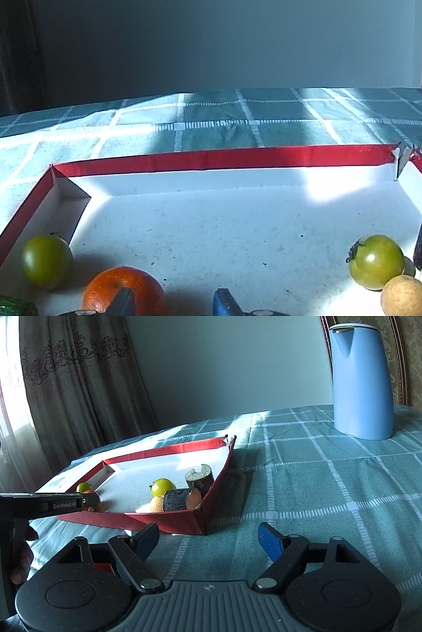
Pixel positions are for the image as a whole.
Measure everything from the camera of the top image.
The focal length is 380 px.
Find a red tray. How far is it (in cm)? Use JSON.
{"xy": [236, 159], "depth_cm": 31.0}
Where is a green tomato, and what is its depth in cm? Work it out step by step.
Pixel: (46, 261)
Endpoints: (44, 234), (50, 290)
Size in pixels = √((50 - 44)² + (290 - 234)²) = 56 px
Actual size ≈ 3.5 cm
Depth = focal length · actual size / size in pixels = 380 · 3.5 / 56 = 23.8 cm
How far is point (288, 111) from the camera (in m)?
0.482
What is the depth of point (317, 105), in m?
0.503
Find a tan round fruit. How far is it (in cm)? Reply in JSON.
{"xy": [406, 300], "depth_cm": 16.8}
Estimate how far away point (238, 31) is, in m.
1.004
